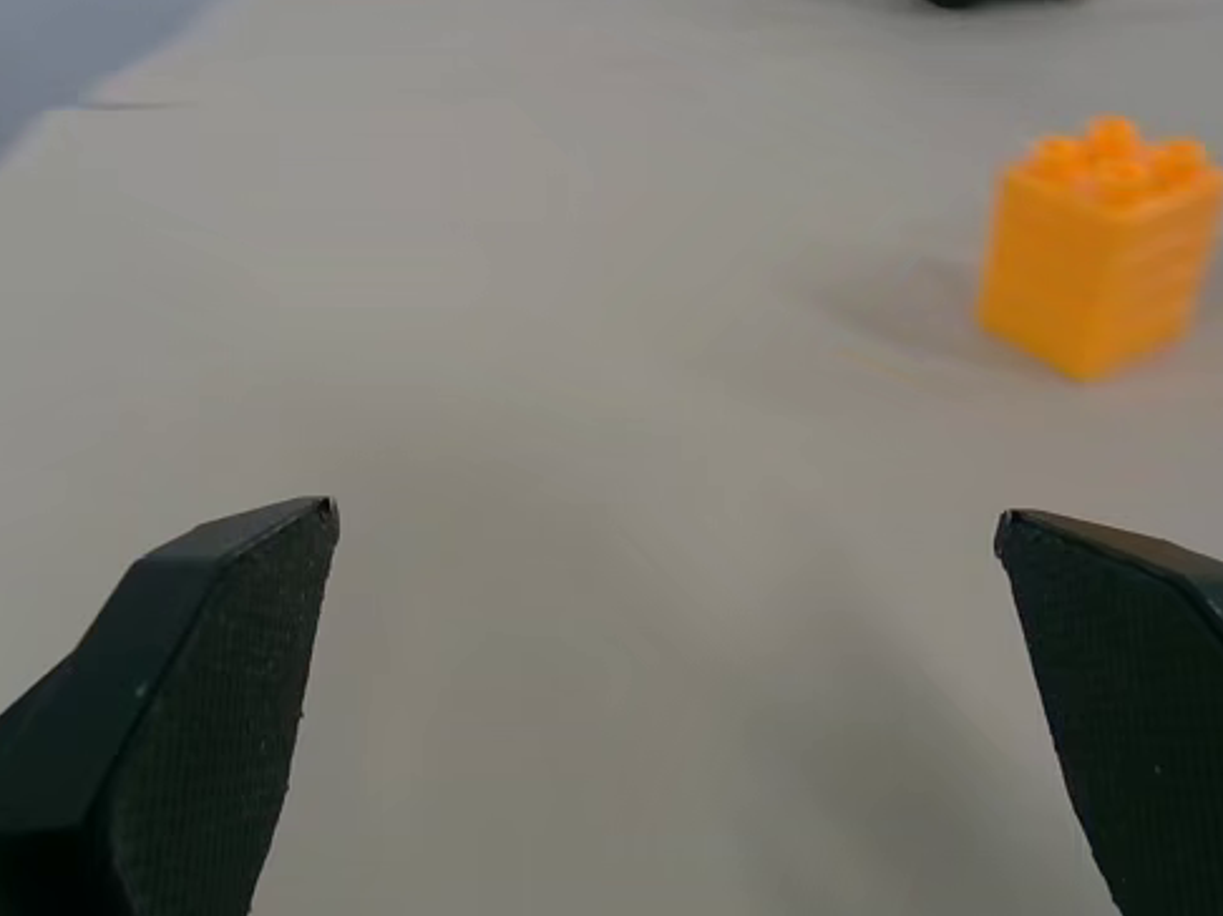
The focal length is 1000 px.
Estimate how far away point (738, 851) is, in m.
0.119
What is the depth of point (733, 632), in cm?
15.0
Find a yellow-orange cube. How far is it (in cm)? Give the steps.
Location: (1098, 245)
Edges: (1056, 370), (1135, 126)
Apparent span = √((1135 - 1056)² + (370 - 126)²) = 256 px
True span ≈ 5.2 cm
Depth = focal length × true span / apparent span = 1000 × 5.2 / 256 = 20.3 cm
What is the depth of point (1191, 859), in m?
0.069
